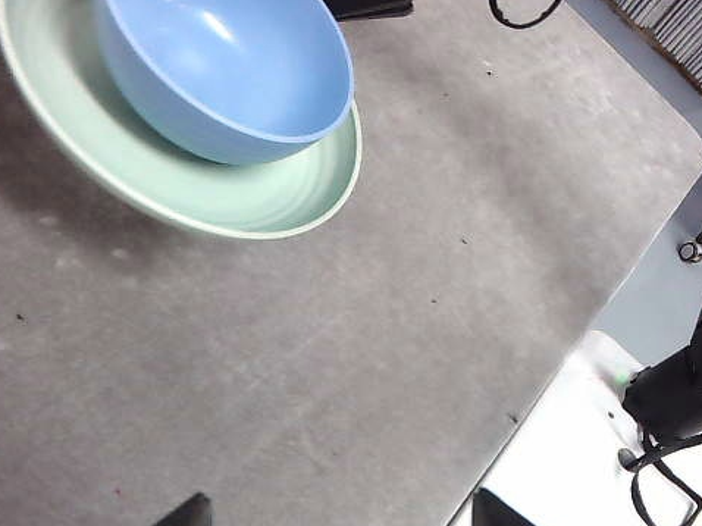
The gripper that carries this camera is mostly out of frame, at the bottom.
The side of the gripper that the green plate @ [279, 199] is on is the left.
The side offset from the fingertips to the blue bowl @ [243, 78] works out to 2.7 inches to the left.
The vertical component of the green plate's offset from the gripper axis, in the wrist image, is 0.5 inches up.
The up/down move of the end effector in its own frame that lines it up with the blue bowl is 3.3 inches up.
